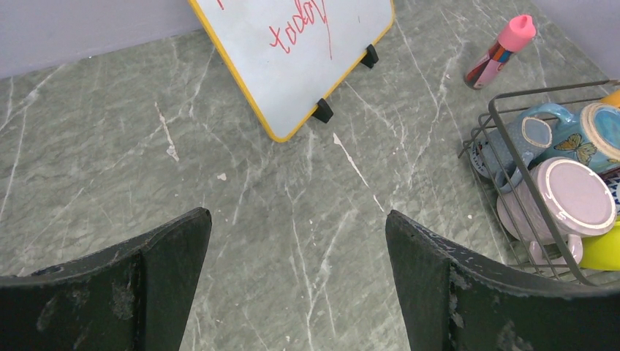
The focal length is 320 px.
What's the straight-line gap from fingertip to the yellow bowl at (601, 246)? In millimeters, please. Tell me briefly. Close to 430 millimeters.
